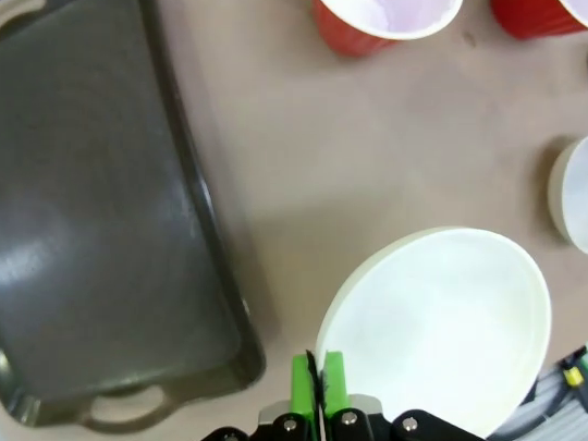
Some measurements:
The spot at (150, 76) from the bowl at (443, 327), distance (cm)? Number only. 27.3
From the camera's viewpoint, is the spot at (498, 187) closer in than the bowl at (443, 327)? No
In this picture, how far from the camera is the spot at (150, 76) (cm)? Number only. 28.7
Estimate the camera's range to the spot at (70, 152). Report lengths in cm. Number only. 28.9
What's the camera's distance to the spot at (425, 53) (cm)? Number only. 30.2
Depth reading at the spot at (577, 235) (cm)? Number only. 31.6
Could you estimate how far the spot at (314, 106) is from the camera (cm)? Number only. 30.2
